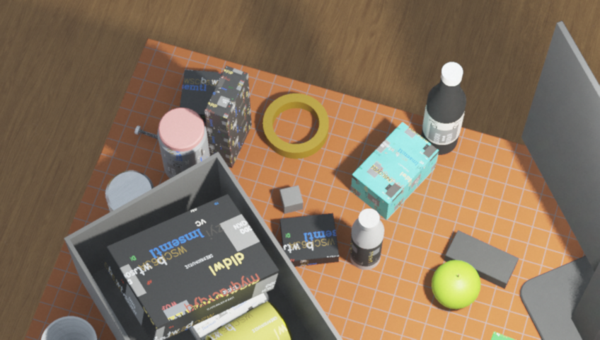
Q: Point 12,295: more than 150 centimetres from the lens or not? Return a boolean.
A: True
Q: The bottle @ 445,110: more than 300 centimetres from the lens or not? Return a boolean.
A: False
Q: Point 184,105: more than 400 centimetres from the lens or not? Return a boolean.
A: False
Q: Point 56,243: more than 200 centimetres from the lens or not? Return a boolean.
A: True
